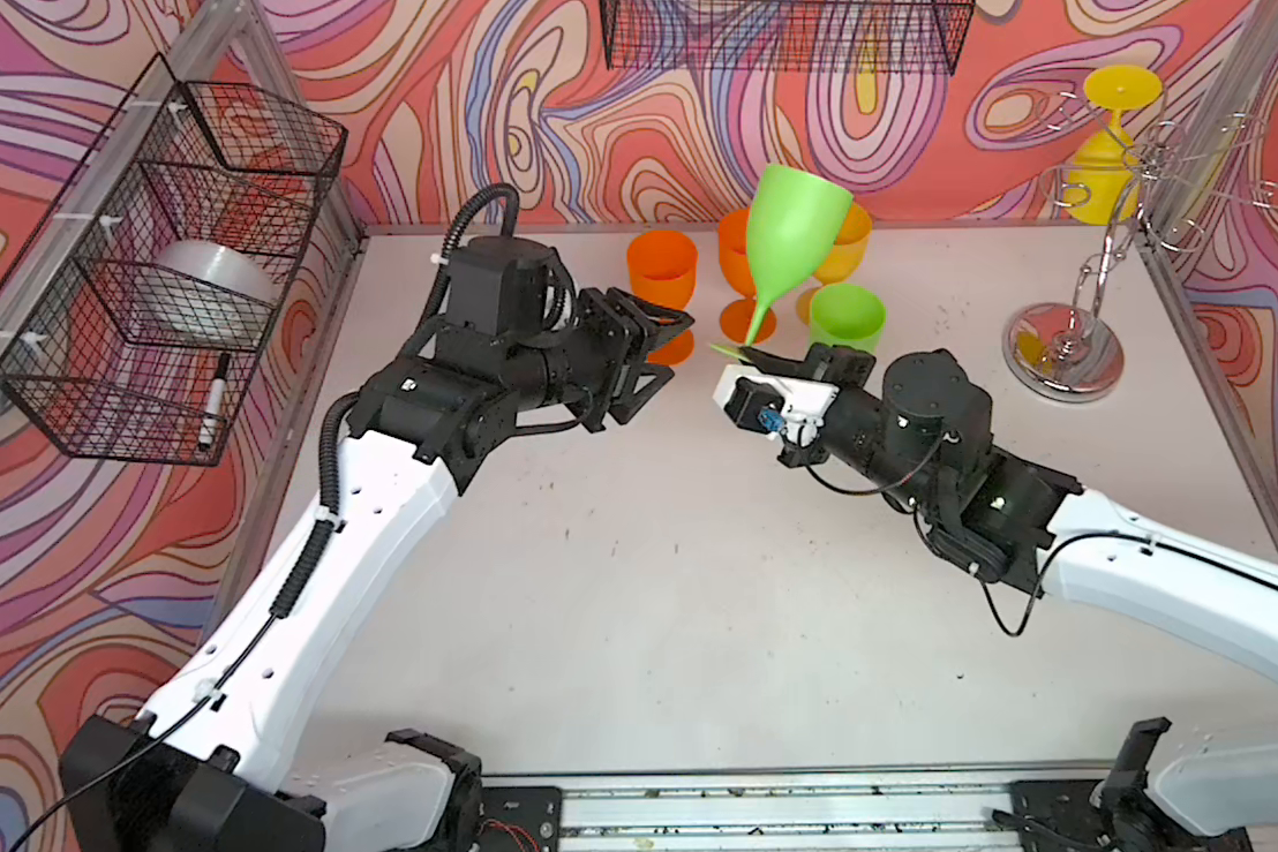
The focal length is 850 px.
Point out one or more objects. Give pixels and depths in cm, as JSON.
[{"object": "silver tape roll", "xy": [195, 291], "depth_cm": 71.0}]
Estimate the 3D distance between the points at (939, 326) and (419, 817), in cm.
80.2
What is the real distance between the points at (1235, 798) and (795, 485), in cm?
50.8
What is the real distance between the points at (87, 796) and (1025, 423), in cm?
94.3
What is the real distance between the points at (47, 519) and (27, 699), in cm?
14.0
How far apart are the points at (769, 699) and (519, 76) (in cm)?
79.4
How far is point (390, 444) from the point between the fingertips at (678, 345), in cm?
29.1
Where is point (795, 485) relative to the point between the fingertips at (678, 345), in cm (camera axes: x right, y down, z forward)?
12.4, 17.6, 25.4
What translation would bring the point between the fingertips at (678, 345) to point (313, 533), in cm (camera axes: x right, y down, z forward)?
-18.3, 8.9, -28.1
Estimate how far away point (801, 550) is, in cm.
92.4
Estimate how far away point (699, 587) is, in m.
0.894
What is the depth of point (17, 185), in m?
0.676
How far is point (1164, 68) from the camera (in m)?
1.095
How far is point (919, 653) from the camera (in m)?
0.858
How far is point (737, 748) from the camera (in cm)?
79.8
